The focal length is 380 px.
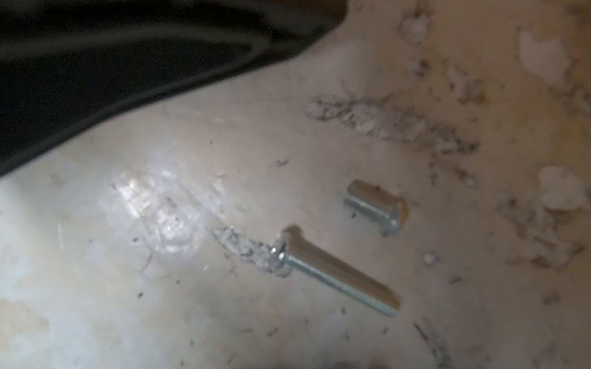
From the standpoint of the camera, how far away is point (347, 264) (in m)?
0.089

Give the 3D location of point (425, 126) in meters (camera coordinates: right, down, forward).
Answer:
(0.027, -0.011, 0.086)

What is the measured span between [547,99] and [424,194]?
3.1 cm

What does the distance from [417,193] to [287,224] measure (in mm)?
29

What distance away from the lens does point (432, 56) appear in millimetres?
84

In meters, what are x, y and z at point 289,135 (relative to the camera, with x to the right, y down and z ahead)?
(-0.002, -0.010, 0.082)

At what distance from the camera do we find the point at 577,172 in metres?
0.092

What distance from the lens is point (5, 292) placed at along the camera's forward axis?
0.079m

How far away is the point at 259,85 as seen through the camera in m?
0.080

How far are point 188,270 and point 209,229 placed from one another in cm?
1.0

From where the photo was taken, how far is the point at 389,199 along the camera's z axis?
3.41 inches

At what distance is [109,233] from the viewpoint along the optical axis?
0.261 ft

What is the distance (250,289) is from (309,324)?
16mm

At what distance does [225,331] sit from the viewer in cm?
8.7

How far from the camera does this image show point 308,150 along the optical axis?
8.3 centimetres

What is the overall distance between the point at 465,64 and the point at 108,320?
95 mm

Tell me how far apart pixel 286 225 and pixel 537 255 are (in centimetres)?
5.7

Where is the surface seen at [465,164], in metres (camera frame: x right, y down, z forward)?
(0.036, -0.004, 0.089)
